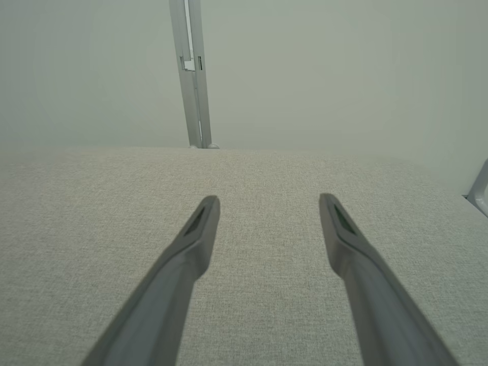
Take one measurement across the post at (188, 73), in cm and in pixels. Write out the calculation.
Actual size ≈ 7.9 cm
Opposite edges: (178, 75), (206, 72)
Size in the image = √((206 − 178)² + (75 − 72)²) = 28 px
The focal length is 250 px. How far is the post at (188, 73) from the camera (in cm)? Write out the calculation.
Distance from the camera = focal length × actual size / size in the image = 250 × 7.9 / 28 = 70.5 cm
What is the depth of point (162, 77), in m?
0.72
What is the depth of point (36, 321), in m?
0.19
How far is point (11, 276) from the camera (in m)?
0.22
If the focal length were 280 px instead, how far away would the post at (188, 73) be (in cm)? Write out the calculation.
Distance from the camera = focal length × actual size / size in the image = 280 × 7.9 / 28 = 79.0 cm
